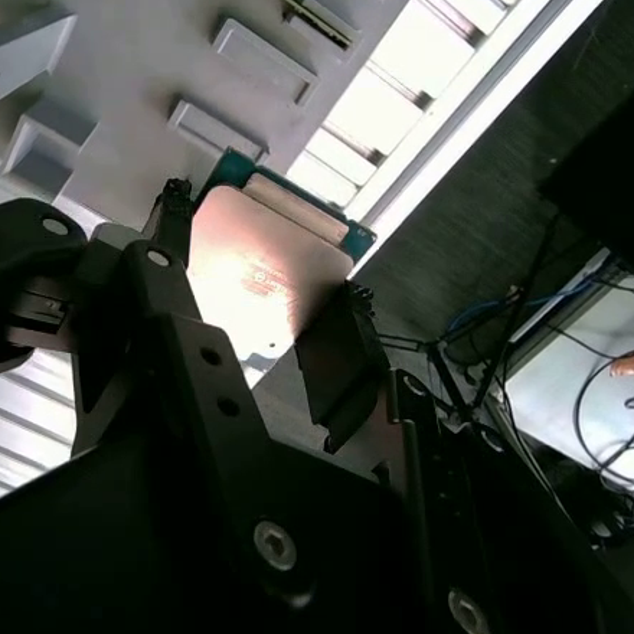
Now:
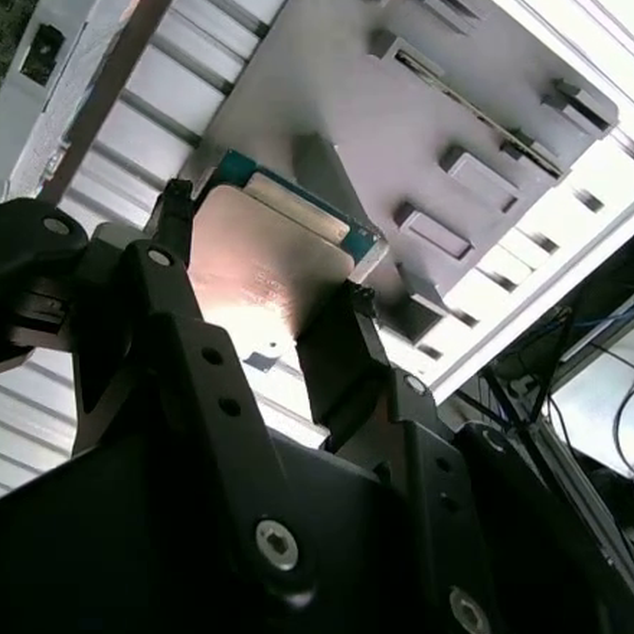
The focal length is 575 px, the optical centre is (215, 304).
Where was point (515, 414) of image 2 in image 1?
[459, 398]
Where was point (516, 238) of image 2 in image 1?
[330, 145]
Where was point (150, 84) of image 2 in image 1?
out of view
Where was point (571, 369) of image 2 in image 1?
[527, 353]
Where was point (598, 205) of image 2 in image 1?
[428, 101]
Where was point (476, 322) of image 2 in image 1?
hidden
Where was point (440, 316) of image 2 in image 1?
hidden
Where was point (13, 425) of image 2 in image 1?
out of view
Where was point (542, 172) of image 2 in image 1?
[325, 40]
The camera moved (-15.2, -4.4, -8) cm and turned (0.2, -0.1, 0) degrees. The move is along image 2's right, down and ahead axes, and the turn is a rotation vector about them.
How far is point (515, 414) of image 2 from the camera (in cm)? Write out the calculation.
In image 1: (459, 398)
Lens distortion: small
Corrected for the turn = (459, 398) rotated by (-0.2, 0.1, 0) degrees = (460, 400)
Disparity in x = 460 - 515 = -55 px
Pixels from centre = 460 - 215 = 245 px
Depth = (focal length * move right - pixels from centre * move ahead) / disparity = (575 * (-15.2) - 245 * (-8)) / (-55) = (-8740 - (-1960)) / (-55) = -6780 / (-55) = 123.3 cm
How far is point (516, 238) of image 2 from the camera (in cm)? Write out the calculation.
In image 1: (330, 145)
Lens distortion: small
Corrected for the turn = (330, 145) rotated by (-0.2, 0.1, 0) degrees = (331, 147)
Disparity in x = 331 - 516 = -185 px
Pixels from centre = 331 - 215 = 116 px
Depth = (focal length * move right - pixels from centre * move ahead) / disparity = (575 * (-15.2) - 116 * (-8)) / (-185) = (-8740 - (-928)) / (-185) = -7812 / (-185) = 42.2 cm
